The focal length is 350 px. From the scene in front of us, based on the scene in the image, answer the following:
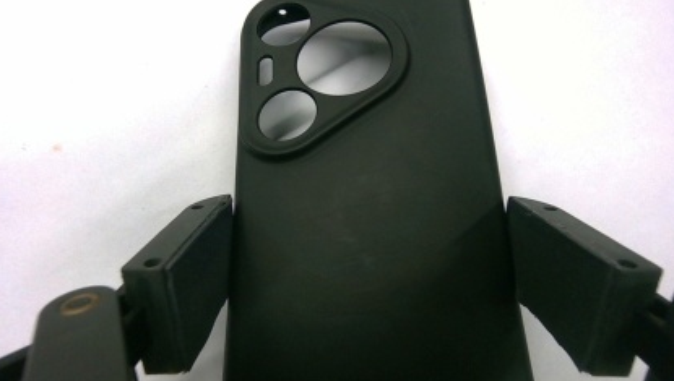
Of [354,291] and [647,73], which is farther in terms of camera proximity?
[647,73]

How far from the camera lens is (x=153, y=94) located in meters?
0.13

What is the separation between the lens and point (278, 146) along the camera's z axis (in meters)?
0.09

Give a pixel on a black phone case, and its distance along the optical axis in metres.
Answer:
[361, 198], 0.086 metres

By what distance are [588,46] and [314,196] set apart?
0.13 m

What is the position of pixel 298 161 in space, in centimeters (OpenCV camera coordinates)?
(-1.0, -0.7, 8.9)

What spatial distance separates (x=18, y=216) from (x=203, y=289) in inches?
3.27

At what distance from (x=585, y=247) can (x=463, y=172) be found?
0.03 metres

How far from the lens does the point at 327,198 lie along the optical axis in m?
0.09

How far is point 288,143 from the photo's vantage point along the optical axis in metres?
0.09

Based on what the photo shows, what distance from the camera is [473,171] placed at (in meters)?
0.09

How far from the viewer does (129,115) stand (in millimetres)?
124

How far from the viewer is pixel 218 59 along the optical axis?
0.13 meters

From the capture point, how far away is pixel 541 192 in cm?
11.7

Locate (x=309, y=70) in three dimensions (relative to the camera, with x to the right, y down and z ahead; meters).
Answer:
(-0.008, -0.036, 0.107)

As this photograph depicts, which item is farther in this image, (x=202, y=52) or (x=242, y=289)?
(x=202, y=52)

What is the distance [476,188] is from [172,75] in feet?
0.37

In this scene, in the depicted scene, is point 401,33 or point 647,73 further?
point 647,73
